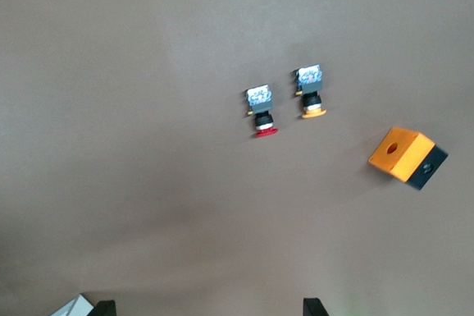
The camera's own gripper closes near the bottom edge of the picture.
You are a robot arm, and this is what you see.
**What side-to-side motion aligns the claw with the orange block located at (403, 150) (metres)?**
0.284 metres to the right.

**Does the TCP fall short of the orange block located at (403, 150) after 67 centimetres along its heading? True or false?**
False.

